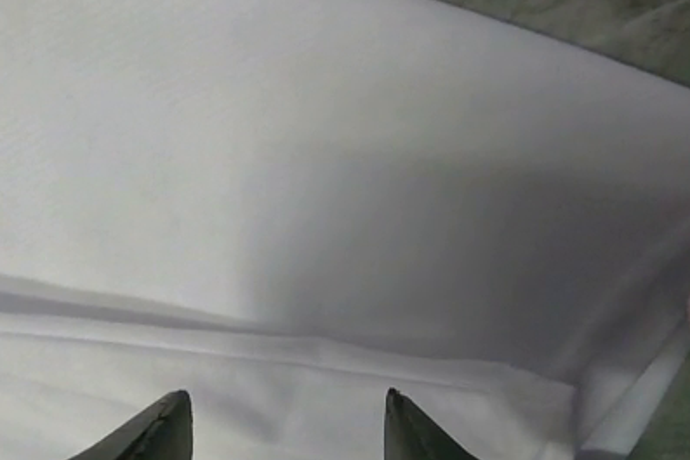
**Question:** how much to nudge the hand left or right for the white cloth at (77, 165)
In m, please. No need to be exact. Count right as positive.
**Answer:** -0.05

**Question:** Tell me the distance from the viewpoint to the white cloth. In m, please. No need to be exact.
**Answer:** 0.16

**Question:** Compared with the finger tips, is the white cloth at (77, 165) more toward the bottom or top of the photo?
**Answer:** top

